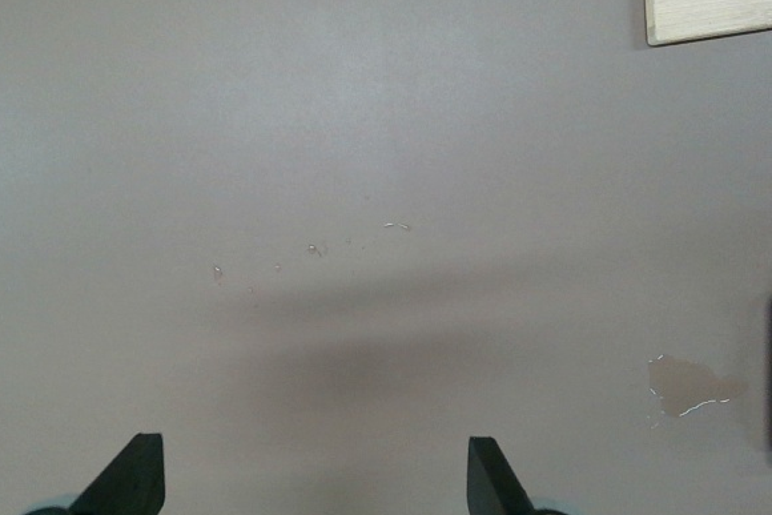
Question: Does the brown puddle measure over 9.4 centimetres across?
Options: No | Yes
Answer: No

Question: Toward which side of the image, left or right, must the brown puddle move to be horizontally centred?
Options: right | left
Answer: left

